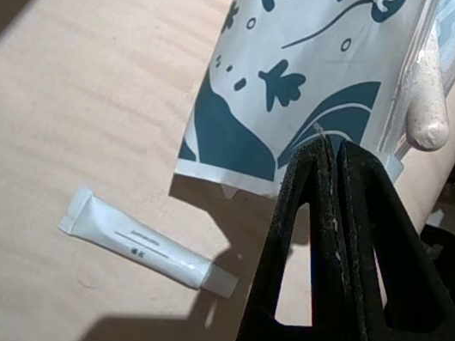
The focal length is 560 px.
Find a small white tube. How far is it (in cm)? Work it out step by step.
Pixel: (147, 250)
Opposite edges: (68, 206), (229, 296)
Apparent span = sqrt((229 - 68)^2 + (296 - 206)^2) = 184 px
Real span: about 7.3 cm
Distance from the camera = focal length * real span / apparent span = 560 * 7.3 / 184 = 22.2 cm
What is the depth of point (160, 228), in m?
0.230
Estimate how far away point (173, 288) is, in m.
0.226
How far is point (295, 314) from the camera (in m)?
0.236
